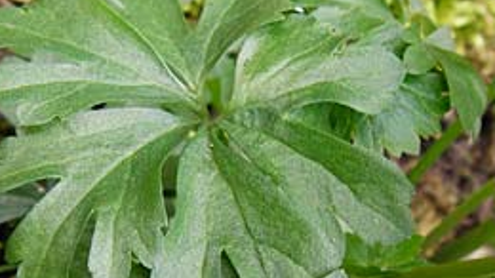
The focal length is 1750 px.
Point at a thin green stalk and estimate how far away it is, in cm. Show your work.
Position in the image: (435, 151)
Edges: (412, 181), (459, 120)
Span in the image = √((459 − 412)² + (181 − 120)²) = 77 px
True span ≈ 1.4 cm
Distance from the camera = focal length × true span / span in the image = 1750 × 1.4 / 77 = 31.8 cm
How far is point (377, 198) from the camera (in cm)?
27.4
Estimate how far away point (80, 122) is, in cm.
27.8
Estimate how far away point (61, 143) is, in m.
0.28
